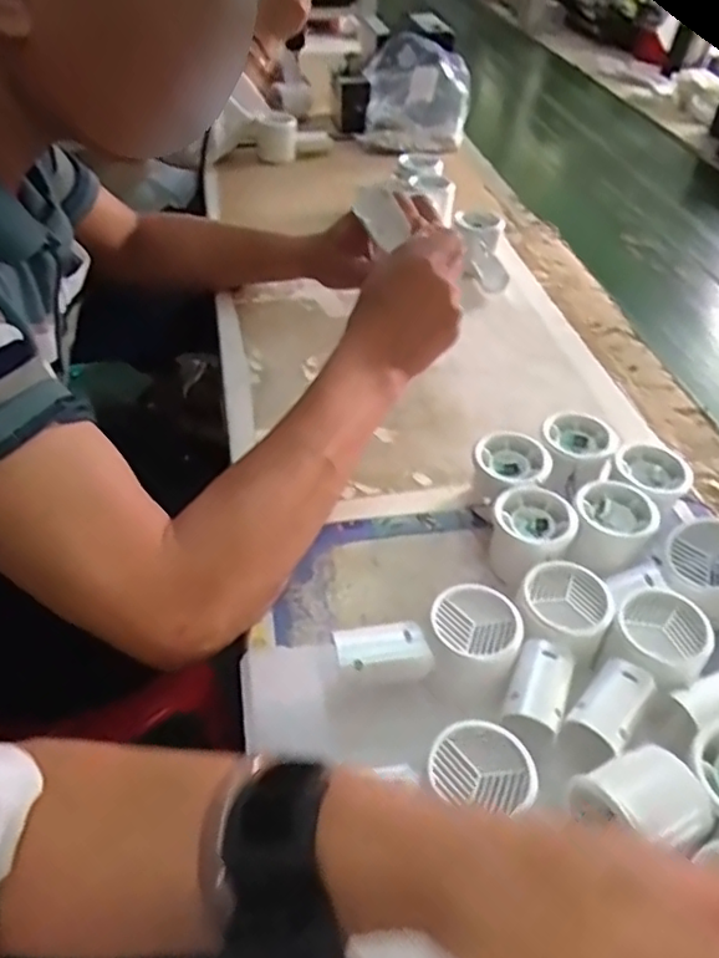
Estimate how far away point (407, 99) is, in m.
1.066
